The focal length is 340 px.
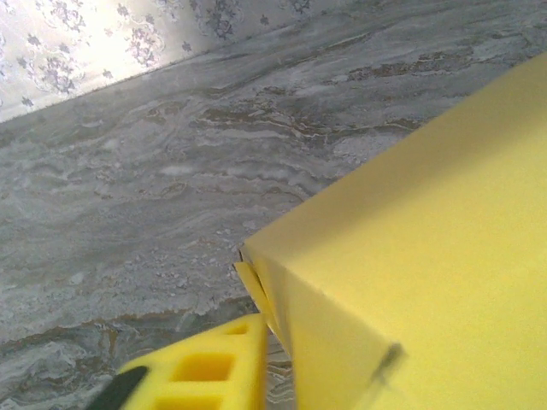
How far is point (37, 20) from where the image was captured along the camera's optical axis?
1.330ft

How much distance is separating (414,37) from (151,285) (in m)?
0.367

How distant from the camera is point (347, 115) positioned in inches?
11.54

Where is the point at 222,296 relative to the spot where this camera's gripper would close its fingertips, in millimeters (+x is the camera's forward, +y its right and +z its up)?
(103, -33, -18)

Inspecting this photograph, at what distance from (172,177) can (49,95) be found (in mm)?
314

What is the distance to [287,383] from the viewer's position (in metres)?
0.155

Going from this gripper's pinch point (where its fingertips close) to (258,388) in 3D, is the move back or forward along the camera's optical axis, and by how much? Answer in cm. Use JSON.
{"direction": "back", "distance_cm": 2.7}

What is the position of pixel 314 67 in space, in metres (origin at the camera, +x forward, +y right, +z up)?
(0.371, 0.041, 0.154)

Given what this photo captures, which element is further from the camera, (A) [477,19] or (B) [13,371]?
(A) [477,19]

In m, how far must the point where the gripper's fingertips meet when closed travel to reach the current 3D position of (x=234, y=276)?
0.115

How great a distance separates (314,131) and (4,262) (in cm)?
27.0

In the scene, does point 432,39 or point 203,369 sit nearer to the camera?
point 203,369

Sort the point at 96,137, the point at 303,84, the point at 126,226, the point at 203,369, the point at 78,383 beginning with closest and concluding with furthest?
the point at 203,369 → the point at 78,383 → the point at 126,226 → the point at 303,84 → the point at 96,137

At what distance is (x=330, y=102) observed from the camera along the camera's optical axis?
31.5cm

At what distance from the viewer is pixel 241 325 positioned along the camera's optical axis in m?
0.082

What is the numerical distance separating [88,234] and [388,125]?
254 millimetres

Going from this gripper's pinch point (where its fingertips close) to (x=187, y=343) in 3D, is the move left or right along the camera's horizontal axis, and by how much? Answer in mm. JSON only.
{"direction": "left", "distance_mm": 21}

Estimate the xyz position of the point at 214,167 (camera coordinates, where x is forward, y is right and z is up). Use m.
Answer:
(0.284, -0.053, 0.032)

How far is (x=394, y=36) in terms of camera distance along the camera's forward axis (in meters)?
0.381

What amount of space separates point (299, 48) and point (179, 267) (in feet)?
1.052

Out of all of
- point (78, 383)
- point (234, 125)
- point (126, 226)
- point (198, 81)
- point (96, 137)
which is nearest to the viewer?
point (78, 383)

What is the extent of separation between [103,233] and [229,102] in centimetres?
18.6

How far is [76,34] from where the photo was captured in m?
0.425

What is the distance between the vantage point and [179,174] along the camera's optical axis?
28.8cm

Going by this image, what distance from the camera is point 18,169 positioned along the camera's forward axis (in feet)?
1.183

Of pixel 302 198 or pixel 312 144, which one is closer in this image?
pixel 302 198

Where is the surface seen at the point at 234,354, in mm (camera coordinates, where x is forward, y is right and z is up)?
(69, -9, -31)
